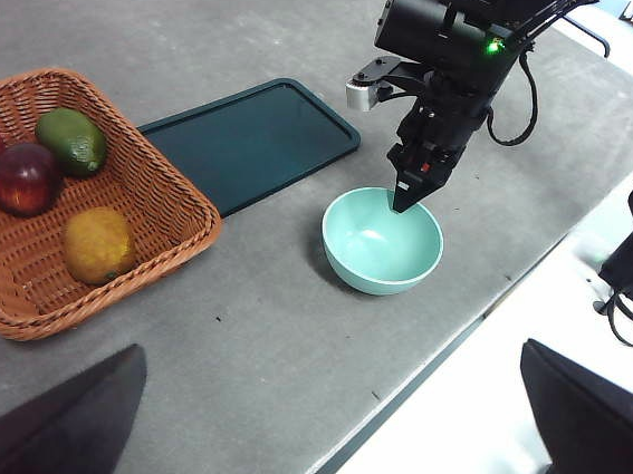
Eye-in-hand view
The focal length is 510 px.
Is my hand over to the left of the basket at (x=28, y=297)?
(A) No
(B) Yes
A
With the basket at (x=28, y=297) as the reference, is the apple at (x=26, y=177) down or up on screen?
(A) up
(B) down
A
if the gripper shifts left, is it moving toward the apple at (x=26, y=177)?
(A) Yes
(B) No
A
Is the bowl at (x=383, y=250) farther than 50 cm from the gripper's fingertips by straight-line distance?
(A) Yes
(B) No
B
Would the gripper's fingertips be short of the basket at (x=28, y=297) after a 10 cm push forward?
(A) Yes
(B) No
A
